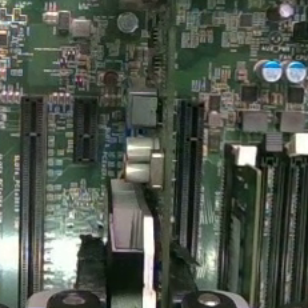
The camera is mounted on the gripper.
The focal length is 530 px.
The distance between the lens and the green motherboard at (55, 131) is 21cm.
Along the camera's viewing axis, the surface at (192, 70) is 21cm out.
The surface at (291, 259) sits 22cm from the camera.
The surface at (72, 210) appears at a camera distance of 21cm.
